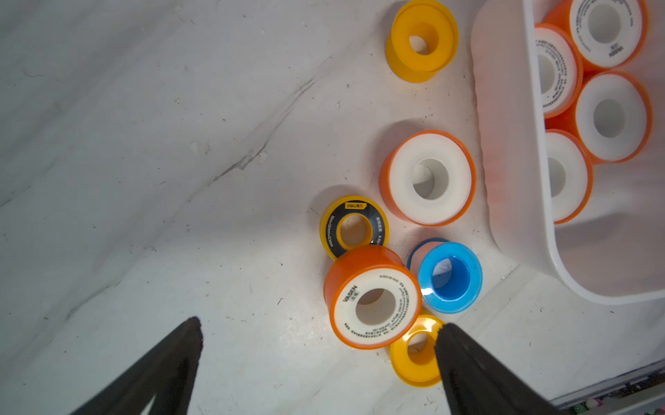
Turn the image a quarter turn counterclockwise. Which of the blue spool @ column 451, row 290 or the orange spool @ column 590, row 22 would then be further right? The blue spool
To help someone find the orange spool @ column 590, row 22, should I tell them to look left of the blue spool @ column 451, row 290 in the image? No
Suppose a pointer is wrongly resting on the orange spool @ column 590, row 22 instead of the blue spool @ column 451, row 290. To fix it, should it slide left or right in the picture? Left
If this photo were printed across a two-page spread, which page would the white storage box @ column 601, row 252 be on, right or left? Right
